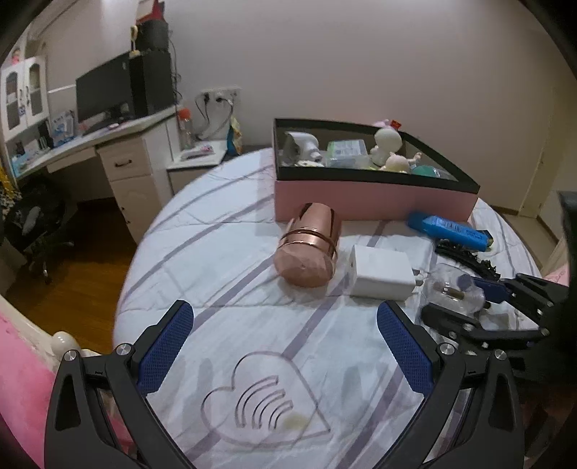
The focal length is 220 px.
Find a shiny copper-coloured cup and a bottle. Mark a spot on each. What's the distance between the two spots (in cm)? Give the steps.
Shiny copper-coloured cup: at (305, 256), depth ≈ 14.8 cm
Bottle: at (185, 121), depth ≈ 108.5 cm
Difference across the image ≈ 91.0 cm
Depth difference = 108.5 − 14.8 = 93.7 cm
Distance = √(difference across the image² + depth difference²) = √(91.0² + 93.7²) = 130.6 cm
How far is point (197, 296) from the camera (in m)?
0.151
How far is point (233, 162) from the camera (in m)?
0.339
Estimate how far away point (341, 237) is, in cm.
20.8
